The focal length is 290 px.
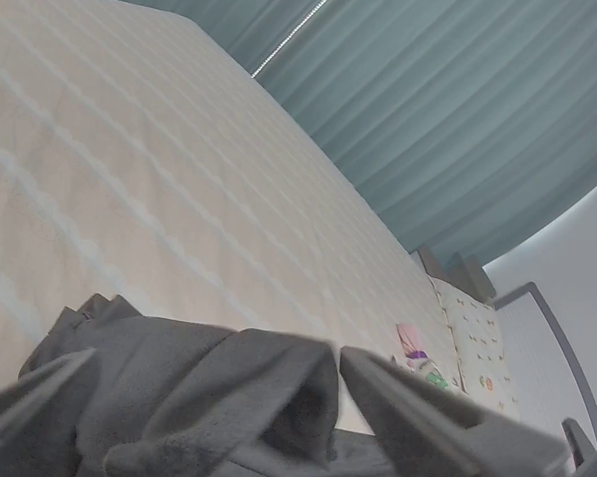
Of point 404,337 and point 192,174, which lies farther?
point 404,337

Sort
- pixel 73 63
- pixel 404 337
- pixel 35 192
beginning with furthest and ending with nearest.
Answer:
1. pixel 404 337
2. pixel 73 63
3. pixel 35 192

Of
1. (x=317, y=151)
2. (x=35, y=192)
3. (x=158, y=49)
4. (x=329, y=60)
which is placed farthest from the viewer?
(x=329, y=60)

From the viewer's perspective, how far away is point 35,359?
12.7cm

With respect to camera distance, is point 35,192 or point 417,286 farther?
point 417,286

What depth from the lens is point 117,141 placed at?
286 mm

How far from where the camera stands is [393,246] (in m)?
1.165

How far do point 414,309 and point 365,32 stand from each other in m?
1.151

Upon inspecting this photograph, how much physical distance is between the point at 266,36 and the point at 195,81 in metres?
0.873

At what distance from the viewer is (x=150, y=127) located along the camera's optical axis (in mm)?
349

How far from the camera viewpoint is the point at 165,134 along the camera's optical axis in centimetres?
36.9

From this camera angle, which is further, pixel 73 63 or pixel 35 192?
pixel 73 63

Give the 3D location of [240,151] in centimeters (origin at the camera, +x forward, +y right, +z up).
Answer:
(53.5, -10.6, 16.7)

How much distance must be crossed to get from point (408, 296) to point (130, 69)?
3.187 ft

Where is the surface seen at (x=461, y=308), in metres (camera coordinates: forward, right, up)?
(1.270, 0.735, -0.312)

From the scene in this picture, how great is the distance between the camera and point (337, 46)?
1204 mm

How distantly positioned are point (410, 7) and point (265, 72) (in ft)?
2.451

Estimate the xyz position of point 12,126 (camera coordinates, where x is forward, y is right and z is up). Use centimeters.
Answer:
(17.3, -26.1, 10.3)

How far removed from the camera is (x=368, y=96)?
1324 millimetres

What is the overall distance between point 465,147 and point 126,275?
5.375 ft

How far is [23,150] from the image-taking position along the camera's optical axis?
0.178 m

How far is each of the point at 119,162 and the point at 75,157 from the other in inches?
2.08

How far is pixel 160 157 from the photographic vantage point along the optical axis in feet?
1.101
